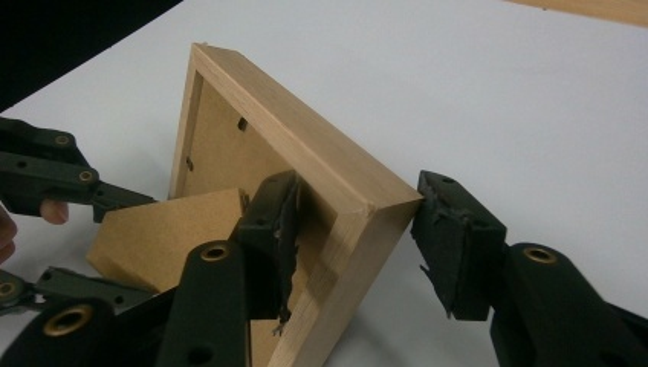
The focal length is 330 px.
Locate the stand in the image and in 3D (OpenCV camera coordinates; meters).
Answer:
[167,230], at (-0.064, 0.019, 0.137)

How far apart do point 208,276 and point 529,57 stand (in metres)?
0.277

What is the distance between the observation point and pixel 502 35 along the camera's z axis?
265 millimetres

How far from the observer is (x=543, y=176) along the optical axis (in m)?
0.189

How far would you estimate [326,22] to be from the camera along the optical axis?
1.098 feet

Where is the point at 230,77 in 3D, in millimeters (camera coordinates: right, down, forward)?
(-33, -38, 118)

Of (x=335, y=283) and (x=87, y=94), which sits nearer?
(x=335, y=283)

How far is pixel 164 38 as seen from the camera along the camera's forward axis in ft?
1.291

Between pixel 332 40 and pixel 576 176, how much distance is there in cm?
22.8

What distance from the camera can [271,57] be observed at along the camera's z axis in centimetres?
32.1

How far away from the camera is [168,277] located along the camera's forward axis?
0.428 ft

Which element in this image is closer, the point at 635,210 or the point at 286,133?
the point at 286,133

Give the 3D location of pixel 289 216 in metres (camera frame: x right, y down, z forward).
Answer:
(-0.009, 0.008, 0.084)

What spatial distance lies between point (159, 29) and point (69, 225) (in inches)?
10.80

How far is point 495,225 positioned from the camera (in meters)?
0.070

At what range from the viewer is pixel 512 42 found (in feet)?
0.847

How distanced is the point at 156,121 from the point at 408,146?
0.227m

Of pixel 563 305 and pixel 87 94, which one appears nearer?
pixel 563 305
